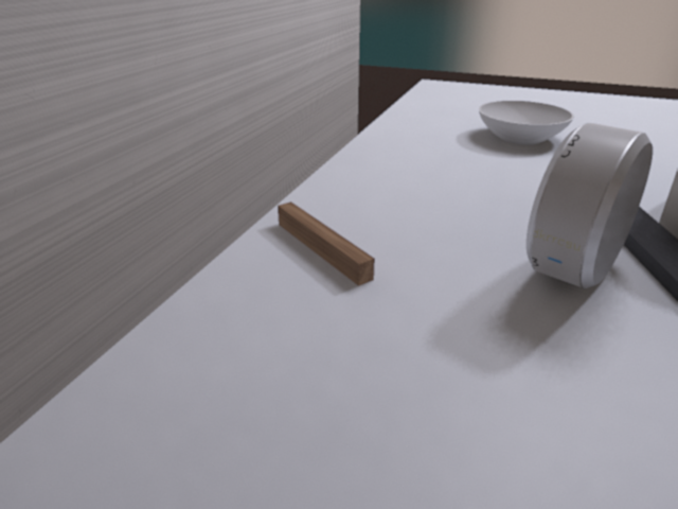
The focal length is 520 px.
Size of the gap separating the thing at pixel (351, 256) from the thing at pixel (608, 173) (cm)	8.1
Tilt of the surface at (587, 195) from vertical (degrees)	31
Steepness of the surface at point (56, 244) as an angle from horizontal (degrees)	90
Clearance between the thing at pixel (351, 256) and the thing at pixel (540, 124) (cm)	23.6
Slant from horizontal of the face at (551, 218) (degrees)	80
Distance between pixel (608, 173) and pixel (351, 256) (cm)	13.4
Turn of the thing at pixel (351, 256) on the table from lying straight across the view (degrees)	55
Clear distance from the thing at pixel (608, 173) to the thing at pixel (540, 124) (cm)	16.6
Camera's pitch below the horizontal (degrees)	30
